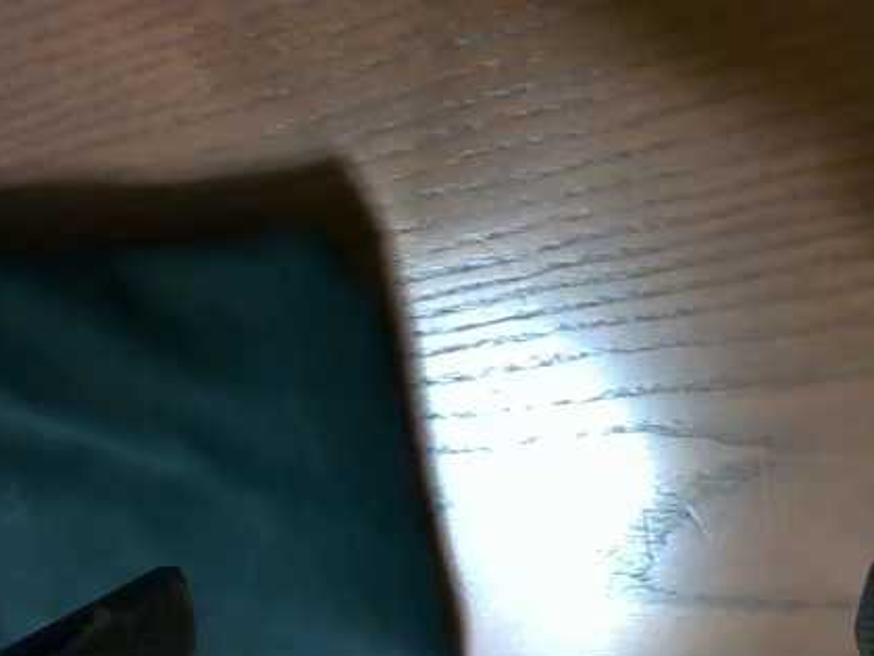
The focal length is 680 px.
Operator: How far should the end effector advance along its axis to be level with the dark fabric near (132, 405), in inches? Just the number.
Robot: 2.7
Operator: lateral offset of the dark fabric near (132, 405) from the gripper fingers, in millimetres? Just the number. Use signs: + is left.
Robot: 91
